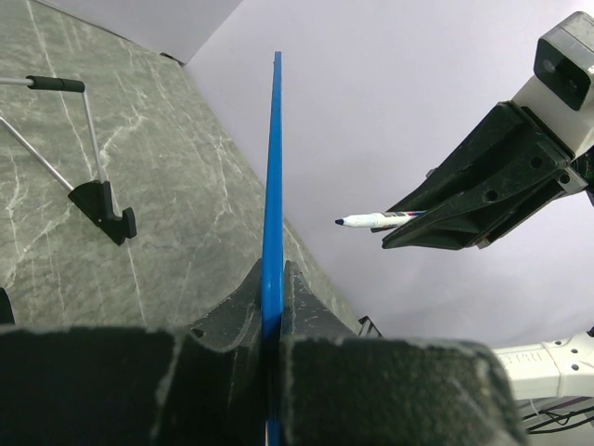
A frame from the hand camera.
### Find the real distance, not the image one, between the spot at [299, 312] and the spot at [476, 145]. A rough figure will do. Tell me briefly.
Around 9 in.

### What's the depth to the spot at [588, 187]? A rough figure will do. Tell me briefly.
Depth: 12 in.

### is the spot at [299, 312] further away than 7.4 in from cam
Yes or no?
No

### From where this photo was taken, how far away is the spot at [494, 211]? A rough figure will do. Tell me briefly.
10 in or so.

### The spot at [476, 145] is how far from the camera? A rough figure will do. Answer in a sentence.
The depth is 10 in.

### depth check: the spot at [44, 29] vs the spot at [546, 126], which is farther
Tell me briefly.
Looks like the spot at [44, 29].

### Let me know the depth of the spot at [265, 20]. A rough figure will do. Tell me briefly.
Estimated at 30 in.

